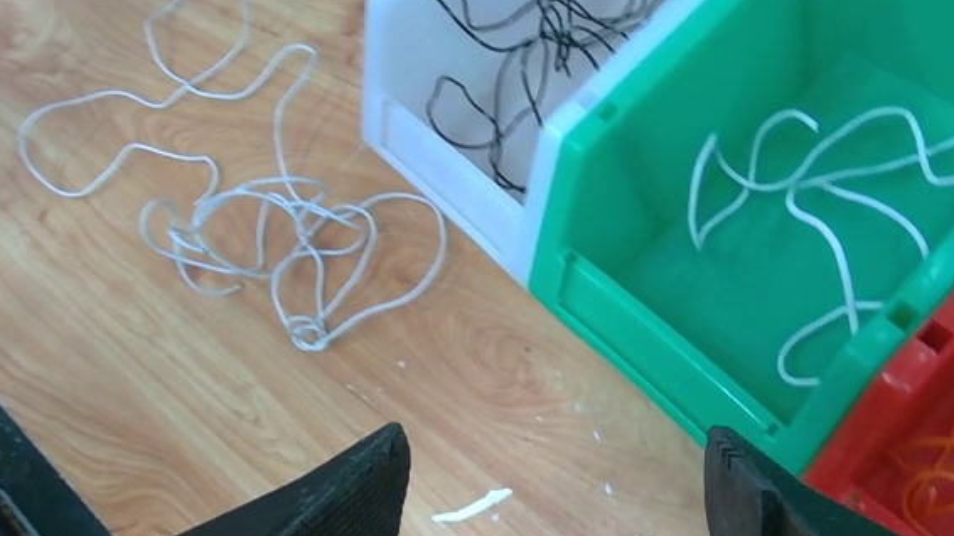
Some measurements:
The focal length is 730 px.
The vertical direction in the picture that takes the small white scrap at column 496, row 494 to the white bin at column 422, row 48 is up.
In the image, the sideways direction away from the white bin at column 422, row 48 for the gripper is right.
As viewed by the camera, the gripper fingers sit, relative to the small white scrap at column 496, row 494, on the right.
